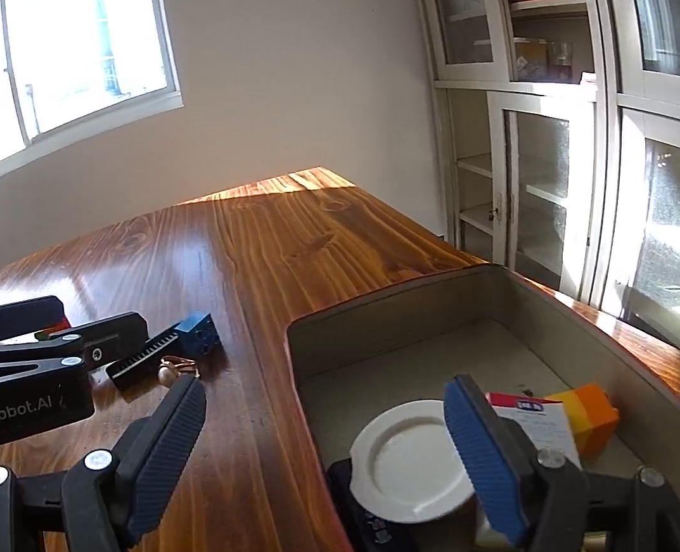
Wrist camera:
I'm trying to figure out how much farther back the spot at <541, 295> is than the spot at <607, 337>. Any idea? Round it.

Roughly 0.06 m.

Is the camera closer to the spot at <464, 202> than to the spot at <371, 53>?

no

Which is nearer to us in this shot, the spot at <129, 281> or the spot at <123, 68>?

Going with the spot at <129, 281>.

